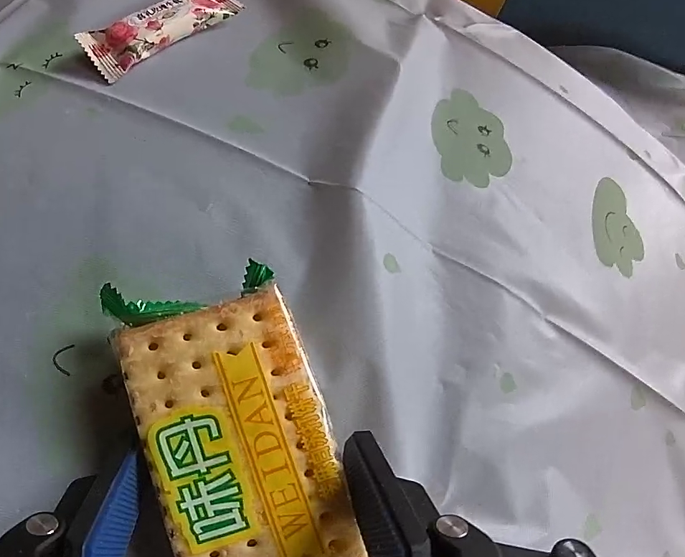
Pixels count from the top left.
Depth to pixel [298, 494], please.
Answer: approx. 9.6 cm
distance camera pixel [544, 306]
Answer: approx. 22.2 cm
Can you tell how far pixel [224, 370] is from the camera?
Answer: approx. 10.5 cm
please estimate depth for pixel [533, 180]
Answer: approx. 27.0 cm
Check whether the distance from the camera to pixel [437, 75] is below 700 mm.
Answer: yes
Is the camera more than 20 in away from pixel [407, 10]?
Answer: no
